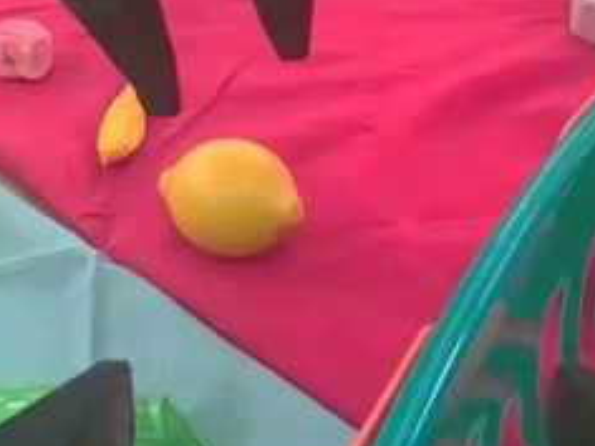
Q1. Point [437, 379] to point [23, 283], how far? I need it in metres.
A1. 0.201 metres

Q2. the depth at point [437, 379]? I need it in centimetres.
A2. 15.0 centimetres

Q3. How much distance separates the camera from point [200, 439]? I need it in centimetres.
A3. 25.0 centimetres

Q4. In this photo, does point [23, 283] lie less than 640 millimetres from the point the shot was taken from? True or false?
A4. true

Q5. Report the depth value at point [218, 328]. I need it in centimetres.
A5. 28.3 centimetres

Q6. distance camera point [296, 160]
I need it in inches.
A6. 14.0 inches

